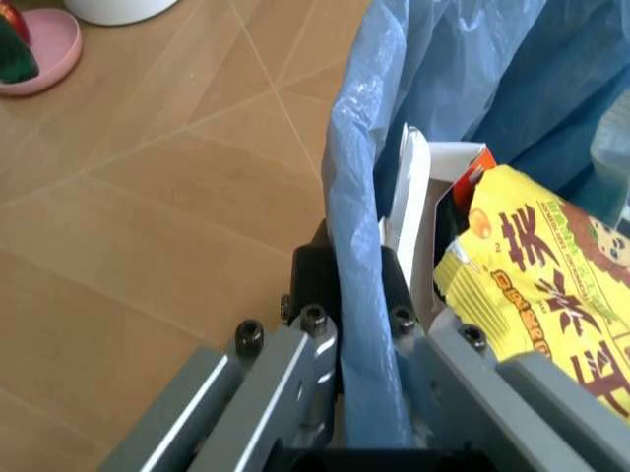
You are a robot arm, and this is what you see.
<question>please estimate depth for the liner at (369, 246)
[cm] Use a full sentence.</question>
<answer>The depth of the liner at (369, 246) is 10.1 centimetres.</answer>
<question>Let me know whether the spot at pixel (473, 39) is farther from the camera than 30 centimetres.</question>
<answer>no</answer>
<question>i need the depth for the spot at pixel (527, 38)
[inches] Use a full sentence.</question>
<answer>In this image, the depth of the spot at pixel (527, 38) is roughly 7.2 inches.</answer>
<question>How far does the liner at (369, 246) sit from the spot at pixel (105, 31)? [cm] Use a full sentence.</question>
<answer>The liner at (369, 246) lies at a distance from the spot at pixel (105, 31) of about 92.0 centimetres.</answer>
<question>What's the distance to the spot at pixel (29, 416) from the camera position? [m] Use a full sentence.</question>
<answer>Looking through the camera, the spot at pixel (29, 416) is about 0.427 metres away.</answer>
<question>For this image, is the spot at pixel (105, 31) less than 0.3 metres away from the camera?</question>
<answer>no</answer>
